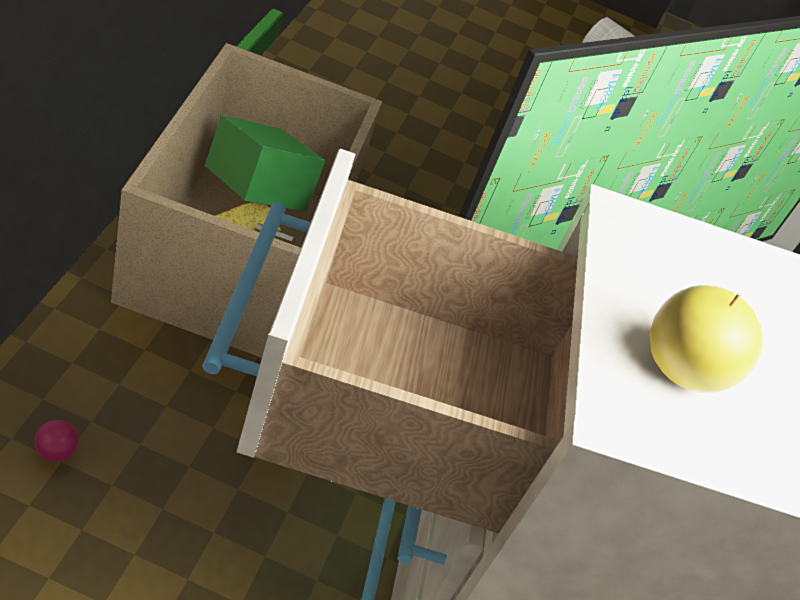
the ball seen at (56,440) camera range - 95.4 cm
camera range to the box seen at (264,163) - 110.6 cm
distance from camera to the surface at (360,307) - 79.0 cm
true distance the ball seen at (56,440) to the box seen at (264,163) - 36.4 cm
the surface at (397,354) distance to camera - 76.7 cm
larger camera distance the surface at (675,571) or the surface at (138,248) - the surface at (138,248)
depth to the surface at (267,287) - 105.5 cm
the surface at (727,585) camera distance - 63.1 cm
